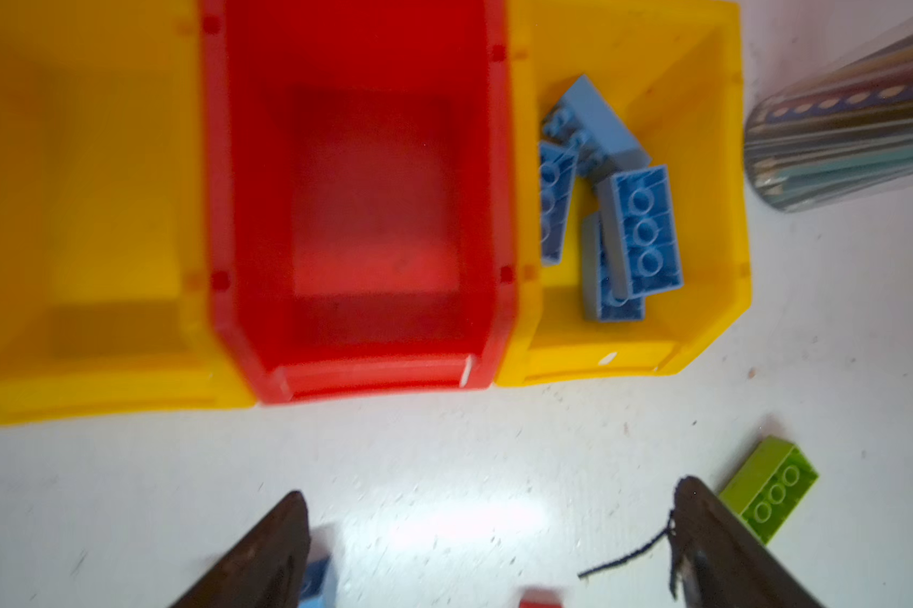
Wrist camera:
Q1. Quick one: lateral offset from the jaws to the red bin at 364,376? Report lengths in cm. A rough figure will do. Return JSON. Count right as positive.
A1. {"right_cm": -5}

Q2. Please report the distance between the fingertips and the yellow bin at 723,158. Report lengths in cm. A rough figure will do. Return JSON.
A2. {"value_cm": 20}

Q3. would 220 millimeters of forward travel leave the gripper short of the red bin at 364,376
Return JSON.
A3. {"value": false}

